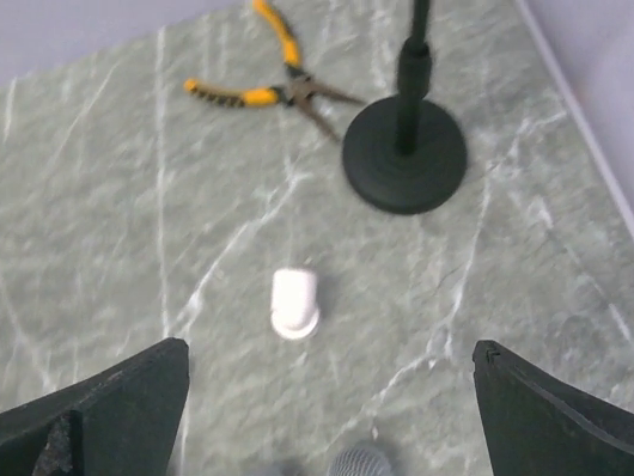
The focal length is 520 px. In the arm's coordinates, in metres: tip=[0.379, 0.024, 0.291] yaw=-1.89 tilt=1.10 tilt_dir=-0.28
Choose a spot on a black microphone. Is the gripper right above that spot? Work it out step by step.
Black microphone: at (361, 473)
Where the gripper would land: (365, 384)
Error right in the image ≈ -0.001 m
Error up in the image ≈ -0.063 m
Image right, in the arm's axes = (cos(yaw), sin(yaw)) = (cos(-1.89), sin(-1.89)) = (-0.314, -0.949)
Image up, in the arm's axes = (-sin(yaw), cos(yaw)) = (0.949, -0.314)
Move = error right · image right + error up · image up = -0.001 · (-0.314, -0.949) + (-0.063) · (0.949, -0.314) = (-0.059, 0.021) m
New position = tip + move = (0.379, 0.024) + (-0.059, 0.021) = (0.320, 0.045) m
Distance to move = √((-0.059)² + 0.021²) = 0.063 m
Lined up (within 0.02 m)? 0.063 ≥ 0.02, so no
